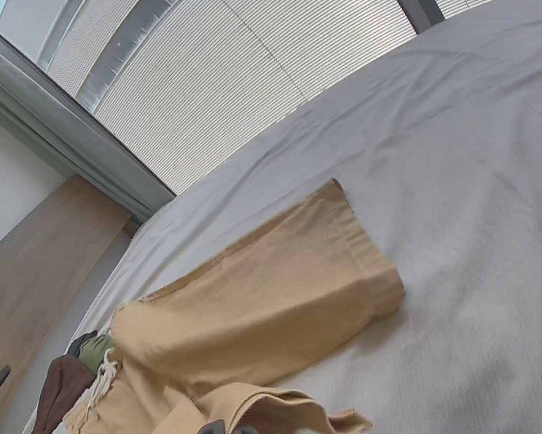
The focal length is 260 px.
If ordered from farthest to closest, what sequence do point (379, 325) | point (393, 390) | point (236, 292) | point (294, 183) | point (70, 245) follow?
point (70, 245) > point (294, 183) > point (236, 292) > point (379, 325) > point (393, 390)

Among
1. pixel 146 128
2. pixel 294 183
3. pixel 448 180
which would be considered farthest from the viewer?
pixel 146 128

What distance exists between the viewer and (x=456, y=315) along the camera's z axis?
0.490 ft

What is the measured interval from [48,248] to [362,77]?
4.337ft

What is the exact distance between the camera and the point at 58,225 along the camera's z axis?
98.7 centimetres

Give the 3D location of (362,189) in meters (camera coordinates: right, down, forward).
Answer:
(0.112, -0.036, 0.328)

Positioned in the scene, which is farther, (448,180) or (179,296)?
(179,296)

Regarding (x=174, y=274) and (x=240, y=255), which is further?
(x=174, y=274)

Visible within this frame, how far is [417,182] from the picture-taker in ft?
0.901

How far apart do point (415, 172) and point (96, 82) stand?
1375mm

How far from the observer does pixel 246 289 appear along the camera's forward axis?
11.79 inches

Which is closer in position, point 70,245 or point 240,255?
point 240,255

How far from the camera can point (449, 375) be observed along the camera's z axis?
4.88 inches

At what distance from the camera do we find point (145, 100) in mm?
1120

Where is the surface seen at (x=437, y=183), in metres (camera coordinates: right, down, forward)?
(0.168, -0.040, 0.256)

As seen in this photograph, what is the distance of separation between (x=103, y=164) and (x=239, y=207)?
97.6cm

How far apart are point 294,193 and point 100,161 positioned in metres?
1.123

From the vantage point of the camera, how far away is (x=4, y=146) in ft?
3.169

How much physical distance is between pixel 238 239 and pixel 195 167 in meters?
0.987

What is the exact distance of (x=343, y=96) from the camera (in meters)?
0.708

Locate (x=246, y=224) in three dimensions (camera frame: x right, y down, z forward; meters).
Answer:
(-0.043, 0.012, 0.465)

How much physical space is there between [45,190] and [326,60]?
139.6 centimetres

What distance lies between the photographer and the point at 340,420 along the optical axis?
109mm
